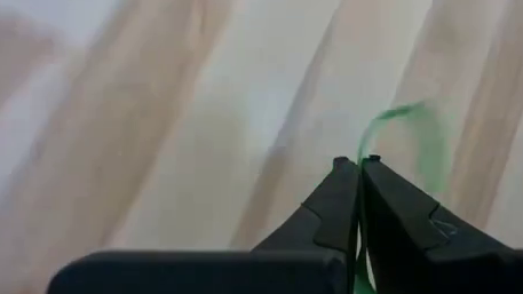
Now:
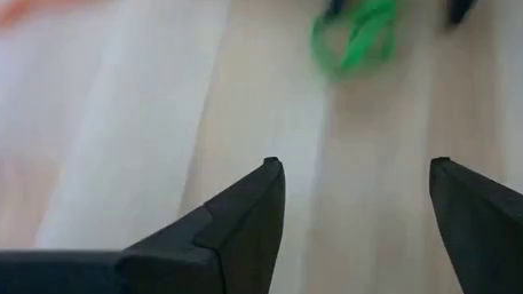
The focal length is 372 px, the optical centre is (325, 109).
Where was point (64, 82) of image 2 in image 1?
out of view
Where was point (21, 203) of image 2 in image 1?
[207, 26]
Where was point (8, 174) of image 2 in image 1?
[201, 2]
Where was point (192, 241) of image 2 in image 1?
on the gripper
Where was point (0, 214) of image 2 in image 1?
[193, 29]
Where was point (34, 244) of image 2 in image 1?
[213, 58]
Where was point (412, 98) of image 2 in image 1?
[481, 48]
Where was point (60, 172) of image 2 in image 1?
[237, 13]
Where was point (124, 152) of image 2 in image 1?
[283, 15]
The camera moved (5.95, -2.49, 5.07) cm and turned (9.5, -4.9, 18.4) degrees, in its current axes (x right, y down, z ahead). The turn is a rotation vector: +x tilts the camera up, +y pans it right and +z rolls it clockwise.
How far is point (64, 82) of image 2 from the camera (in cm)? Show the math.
Same point in image 1: out of view, so can't triangulate
Estimated depth ≈ 13.8 cm
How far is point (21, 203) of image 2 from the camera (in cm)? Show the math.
Same point in image 1: (207, 26)
Lens distortion: small
With the camera's turn undone = (207, 26) rotated by (-9.5, 4.9, -18.4) degrees = (233, 124)
Shift in x = 233 - 21 = 212 px
Pixels from centre = 233 - 325 = -92 px
Depth = (focal length × move right - pixels from centre × move ahead) / shift = (372 × 5.95 - (-92) × 5.07) / 212 = (2213.4 - (-466.44)) / 212 = 2679.84 / 212 = 12.6 cm
